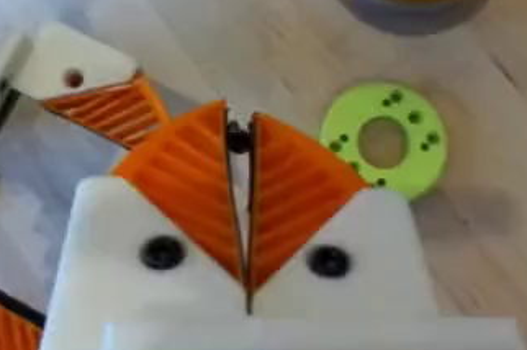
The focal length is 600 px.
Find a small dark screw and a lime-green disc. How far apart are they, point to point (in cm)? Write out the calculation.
Small dark screw: at (164, 247), depth ≈ 13.9 cm
Lime-green disc: at (378, 98), depth ≈ 43.1 cm
Offset in the image plane ≈ 12.5 cm
Depth offset = 43.1 − 13.9 = 29.2 cm
Straight-line distance = √(offset in the image plane² + depth offset²) = √(12.5² + 29.2²) = 31.8 cm
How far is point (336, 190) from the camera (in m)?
0.16
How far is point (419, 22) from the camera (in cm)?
45.5
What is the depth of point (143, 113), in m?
0.30
